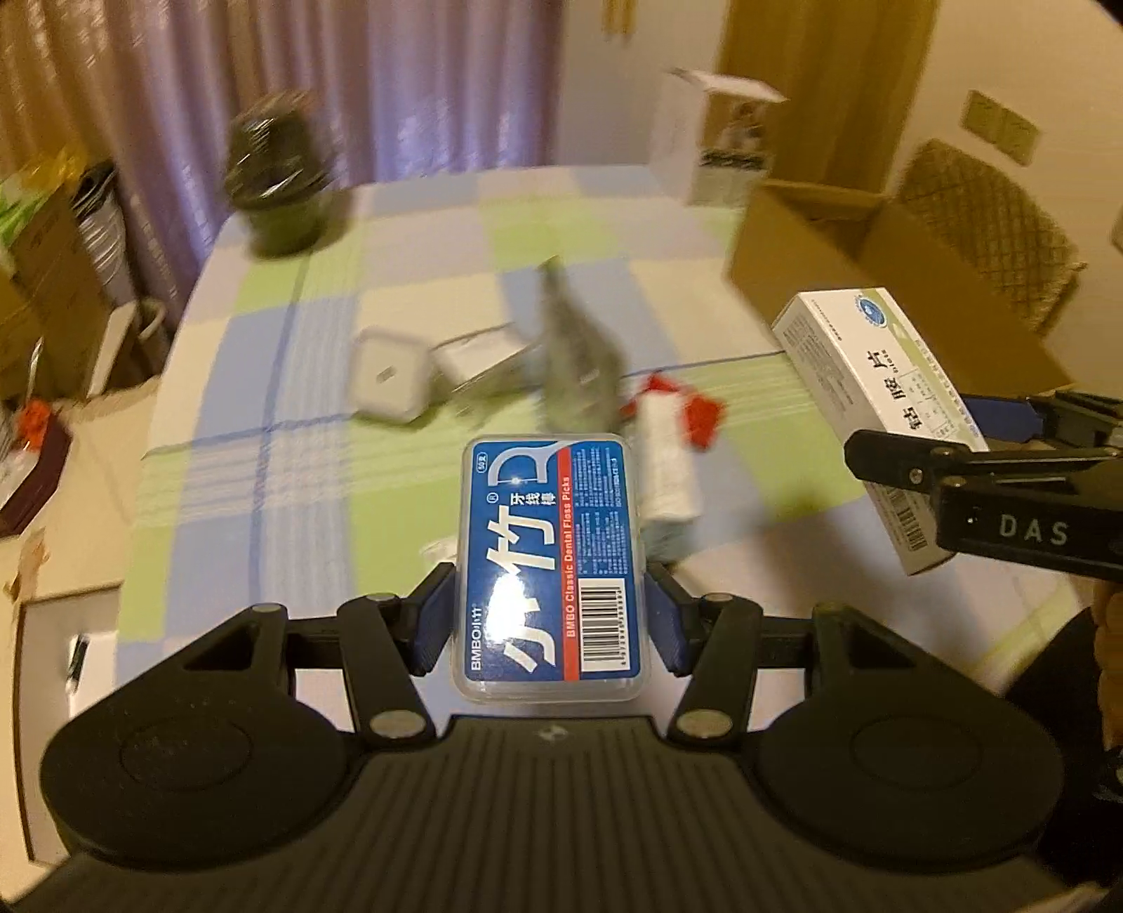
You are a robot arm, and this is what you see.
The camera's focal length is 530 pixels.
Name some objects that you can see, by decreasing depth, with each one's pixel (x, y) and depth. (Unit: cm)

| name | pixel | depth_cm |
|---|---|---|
| small white box | [709, 143] | 59.7 |
| green plastic-covered pot | [278, 176] | 45.1 |
| brown cardboard box | [793, 239] | 42.1 |
| small white box | [391, 376] | 37.9 |
| small white box | [864, 364] | 18.2 |

